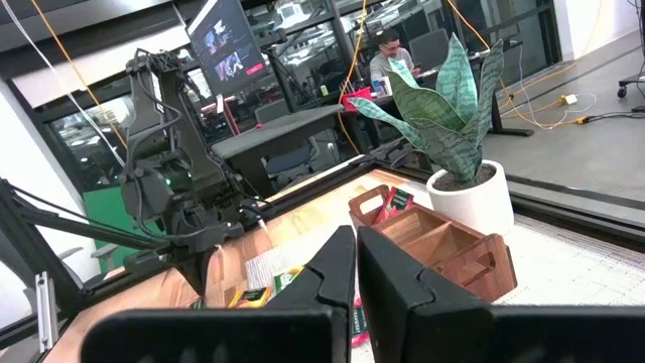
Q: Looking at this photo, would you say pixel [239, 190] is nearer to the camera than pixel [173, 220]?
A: No.
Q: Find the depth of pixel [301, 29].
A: Approx. 3.75 meters.
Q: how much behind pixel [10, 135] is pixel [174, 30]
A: Approx. 0.57 meters.
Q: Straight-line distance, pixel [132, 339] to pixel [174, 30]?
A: Approx. 4.15 meters.
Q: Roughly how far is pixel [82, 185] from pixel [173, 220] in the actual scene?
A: Approx. 3.72 meters.
